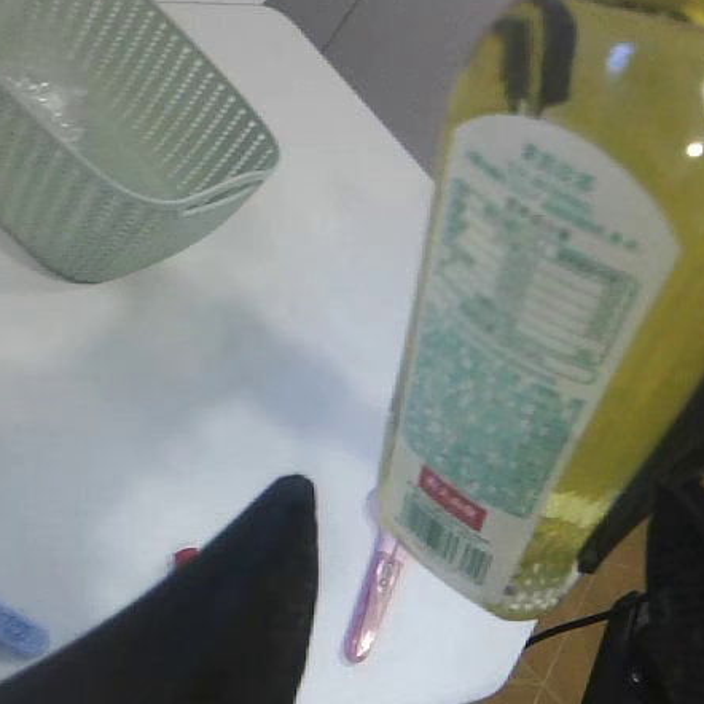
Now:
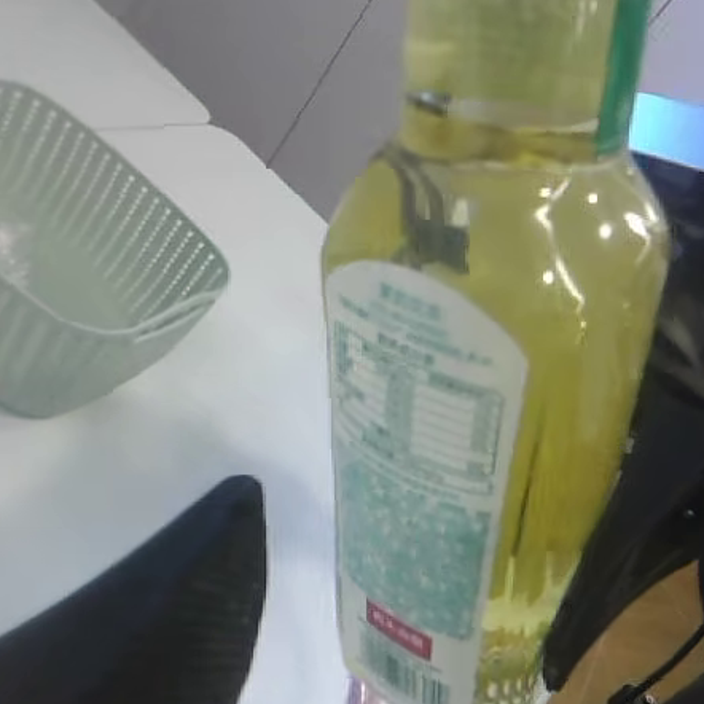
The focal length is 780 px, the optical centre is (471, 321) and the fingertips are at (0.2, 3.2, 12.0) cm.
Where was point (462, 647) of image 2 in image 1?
[517, 524]
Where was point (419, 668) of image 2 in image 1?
[465, 536]
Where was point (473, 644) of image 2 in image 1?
[530, 522]
